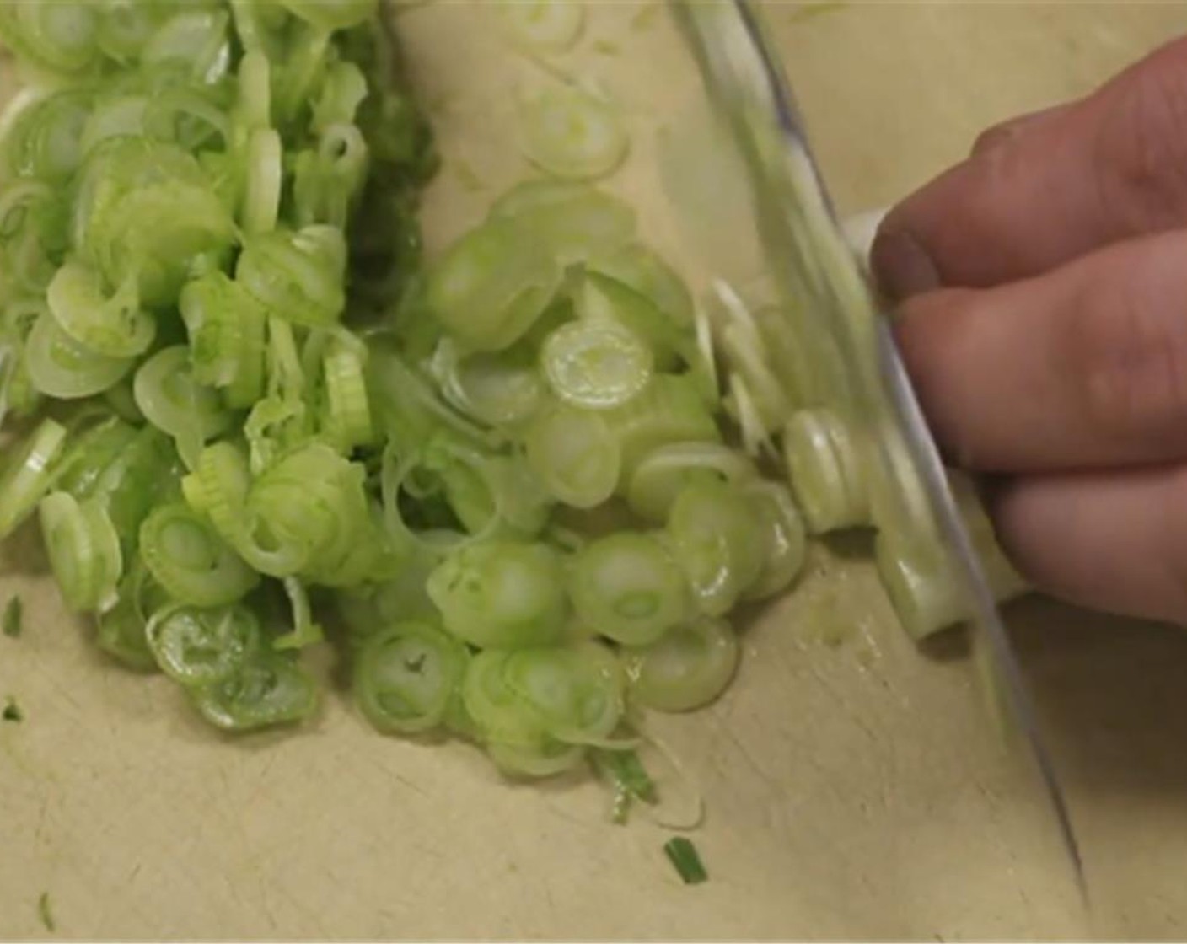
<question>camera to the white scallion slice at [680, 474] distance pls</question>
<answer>28.5cm</answer>
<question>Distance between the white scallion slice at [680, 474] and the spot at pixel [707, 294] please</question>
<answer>2.3cm</answer>
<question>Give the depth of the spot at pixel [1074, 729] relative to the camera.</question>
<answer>28.1cm</answer>
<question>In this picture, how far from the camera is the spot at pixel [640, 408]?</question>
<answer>28.7cm</answer>
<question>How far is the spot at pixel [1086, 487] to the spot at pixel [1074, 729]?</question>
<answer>3.1cm</answer>
